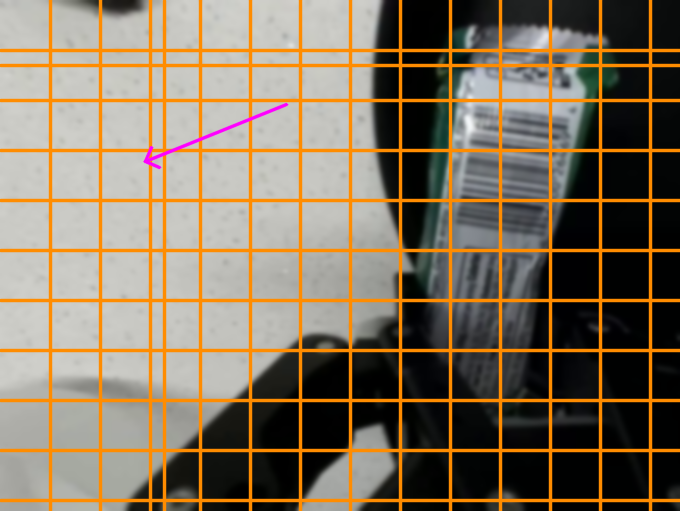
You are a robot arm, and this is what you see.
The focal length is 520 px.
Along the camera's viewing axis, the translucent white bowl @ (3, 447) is 0.240 m out.
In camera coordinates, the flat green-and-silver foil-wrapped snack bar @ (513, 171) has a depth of 0.136 m.
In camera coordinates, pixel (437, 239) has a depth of 0.146 m.
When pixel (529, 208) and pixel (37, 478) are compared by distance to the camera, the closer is pixel (529, 208).
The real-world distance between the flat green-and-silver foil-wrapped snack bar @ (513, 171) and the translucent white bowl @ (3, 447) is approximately 0.245 m.
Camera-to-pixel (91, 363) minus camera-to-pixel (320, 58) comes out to 0.079 m.
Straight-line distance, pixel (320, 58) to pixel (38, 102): 0.143 m.
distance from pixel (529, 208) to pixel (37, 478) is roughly 0.358 m
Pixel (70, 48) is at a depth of 0.253 m.
